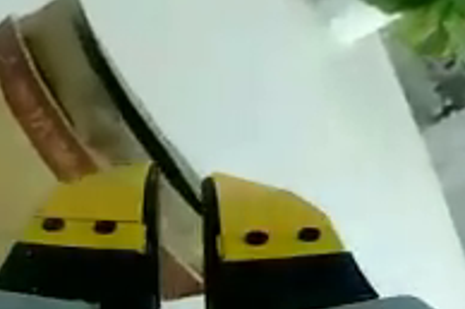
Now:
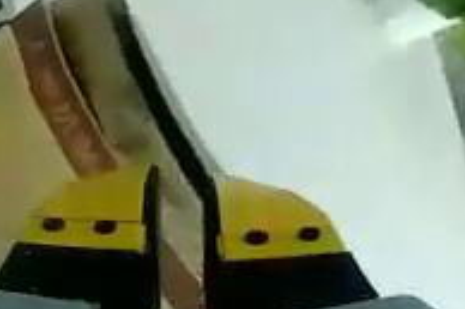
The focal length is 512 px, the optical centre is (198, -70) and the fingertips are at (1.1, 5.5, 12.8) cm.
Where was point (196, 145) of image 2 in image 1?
[170, 149]
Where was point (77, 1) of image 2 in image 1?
[42, 17]
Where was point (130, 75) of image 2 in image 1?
[98, 79]
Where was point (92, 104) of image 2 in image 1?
[64, 108]
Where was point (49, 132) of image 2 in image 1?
[26, 139]
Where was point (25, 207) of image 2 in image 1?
[21, 210]
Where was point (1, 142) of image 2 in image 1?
out of view
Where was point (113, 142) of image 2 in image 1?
[86, 140]
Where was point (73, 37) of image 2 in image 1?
[41, 50]
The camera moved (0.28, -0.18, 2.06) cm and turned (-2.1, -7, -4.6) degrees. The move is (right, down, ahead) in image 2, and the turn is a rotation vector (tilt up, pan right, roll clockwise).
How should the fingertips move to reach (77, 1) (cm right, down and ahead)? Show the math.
Same point in image 1: (42, 17)
Lens distortion: too large to triangulate
Depth by eye ≈ 15.2 cm
Right of the camera = (x - centre x) * depth / focal length = (77 - 198) * 15.2 / 512 = -3.6 cm
Down from the camera = (y - centre y) * depth / focal length = (1 - (-70)) * 15.2 / 512 = 2.1 cm
From the fingertips = (right, down, depth) - fingertips = (-3.6, 2.1, 15.2) - (1.1, 5.5, 12.8) = (-4.7, -3.4, 2.4) cm
Between the fingers? no
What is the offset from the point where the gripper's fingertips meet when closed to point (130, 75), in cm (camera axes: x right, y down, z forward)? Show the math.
Same point in image 1: (98, 79)
Lens distortion: small
With the camera's turn undone = (98, 79) rotated by (2.1, 7, 4.6) degrees = (152, 51)
Disparity in y = 51 - 75 = -24 px
Pixels from centre = 51 - (-70) = 121 px
Depth = (focal length * move down - pixels from centre * move ahead) / disparity = (512 * (-0.18) - 121 * 2.06) / (-24) = (-92.16 - 249.26) / (-24) = -341.42 / (-24) = 14.2 cm
Right of the camera ≈ -1.9 cm
Down from the camera ≈ 4.2 cm
From the fingertips = (right, down, depth) - fingertips = (-1.9, 4.2, 14.2) - (1.1, 5.5, 12.8) = (-3.0, -1.3, 1.4) cm
Between the fingers? maybe
